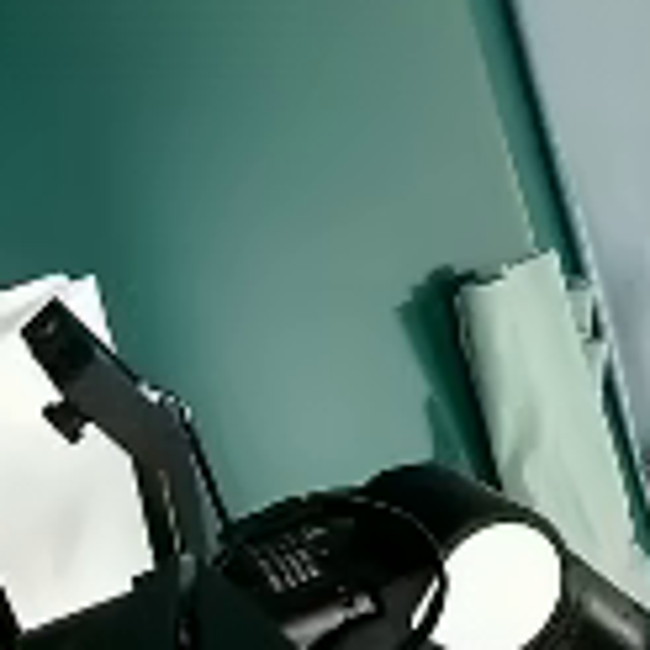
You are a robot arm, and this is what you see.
From where the picture was taken, pixel (x=488, y=124) is about 1111 mm away.
From where the picture was taken, pixel (x=303, y=171) is about 872 mm away.
From where the picture was taken, pixel (x=636, y=483) is about 1196 mm away.
From where the picture was taken, pixel (x=425, y=383) is about 939 mm away.
From where the picture was taken, pixel (x=13, y=541) is about 602 mm away.
From where the picture was taken, pixel (x=552, y=435) is about 1006 mm away.
From the look of it, pixel (x=272, y=298) is 813 mm from the camera.
